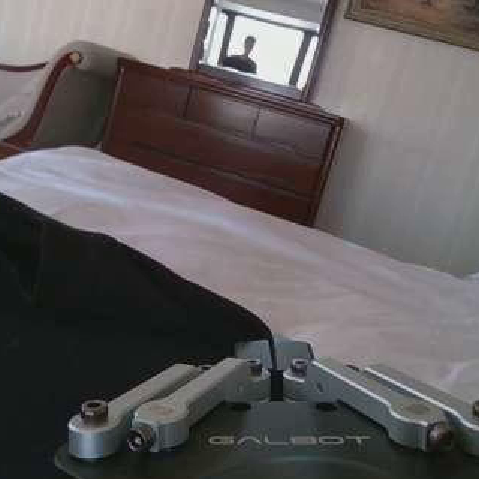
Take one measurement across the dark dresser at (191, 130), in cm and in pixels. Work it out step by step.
Real span ~ 112.2 cm
Edge pixels: (113, 107), (328, 170)
Span in pixels = sqrt((328 - 113)**2 + (170 - 107)**2) = 224 px
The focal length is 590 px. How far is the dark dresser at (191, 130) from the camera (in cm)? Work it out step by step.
Distance from the camera = focal length * real span / span in pixels = 590 * 112.2 / 224 = 295.5 cm
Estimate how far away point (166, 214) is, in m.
1.014
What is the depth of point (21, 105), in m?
2.928
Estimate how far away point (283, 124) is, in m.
2.779
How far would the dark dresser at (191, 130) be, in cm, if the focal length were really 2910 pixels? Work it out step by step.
Distance from the camera = focal length * real span / span in pixels = 2910 * 112.2 / 224 = 1457.6 cm
